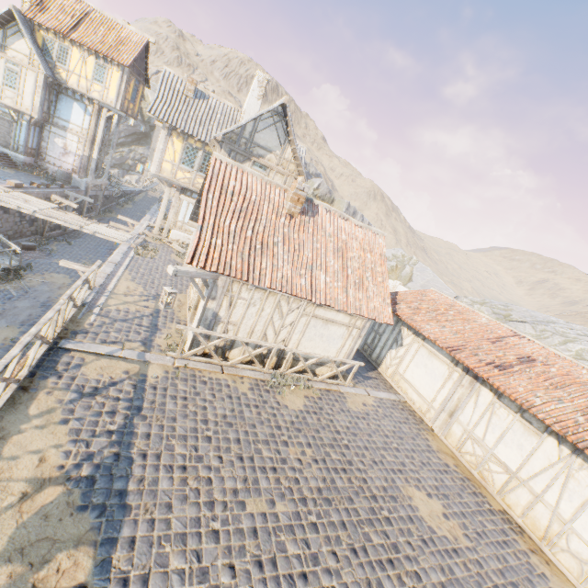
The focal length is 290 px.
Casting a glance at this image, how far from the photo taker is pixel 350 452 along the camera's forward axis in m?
8.23

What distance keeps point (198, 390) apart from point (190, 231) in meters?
15.1

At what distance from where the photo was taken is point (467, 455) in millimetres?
9961

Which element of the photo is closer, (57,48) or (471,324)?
(471,324)

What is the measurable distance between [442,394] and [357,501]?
627 cm

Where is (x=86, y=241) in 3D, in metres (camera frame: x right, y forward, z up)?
(-16.52, 23.44, 4.21)

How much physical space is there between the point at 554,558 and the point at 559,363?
5833mm

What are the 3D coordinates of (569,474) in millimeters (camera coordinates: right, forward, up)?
(7184, 7676, -4713)

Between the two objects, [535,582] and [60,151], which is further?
[60,151]

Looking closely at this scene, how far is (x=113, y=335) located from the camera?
8.70 meters

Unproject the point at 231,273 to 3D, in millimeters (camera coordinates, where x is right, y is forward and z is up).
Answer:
(-1836, 8578, 603)

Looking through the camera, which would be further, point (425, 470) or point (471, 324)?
point (471, 324)

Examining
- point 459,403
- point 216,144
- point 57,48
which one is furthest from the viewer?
point 57,48

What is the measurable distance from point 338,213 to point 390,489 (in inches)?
372

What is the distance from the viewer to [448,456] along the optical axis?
10078 mm

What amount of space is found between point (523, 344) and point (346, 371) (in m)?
6.92

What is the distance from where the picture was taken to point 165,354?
351 inches

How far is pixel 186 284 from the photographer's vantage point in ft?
48.2

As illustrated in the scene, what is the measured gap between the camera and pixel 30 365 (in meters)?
6.24

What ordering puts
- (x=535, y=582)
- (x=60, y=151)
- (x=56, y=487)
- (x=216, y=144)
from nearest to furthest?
1. (x=56, y=487)
2. (x=535, y=582)
3. (x=216, y=144)
4. (x=60, y=151)

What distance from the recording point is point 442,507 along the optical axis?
25.3 feet

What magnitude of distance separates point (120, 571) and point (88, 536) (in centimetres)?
70

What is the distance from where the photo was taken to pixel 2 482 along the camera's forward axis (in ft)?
14.6
